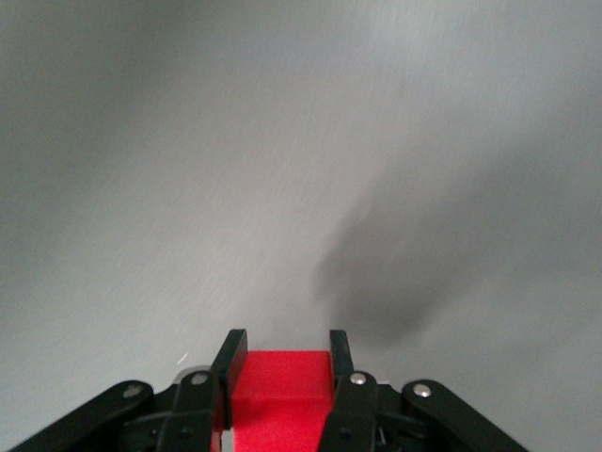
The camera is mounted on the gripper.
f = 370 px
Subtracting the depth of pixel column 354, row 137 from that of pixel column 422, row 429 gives -9.1 centimeters.
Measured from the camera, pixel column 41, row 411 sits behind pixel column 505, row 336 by 5.6 centimeters.
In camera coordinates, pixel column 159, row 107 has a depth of 20.6 centimeters.
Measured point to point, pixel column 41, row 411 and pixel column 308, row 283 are 20.8 centimeters apart.
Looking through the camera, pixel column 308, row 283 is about 20.4 centimeters away.
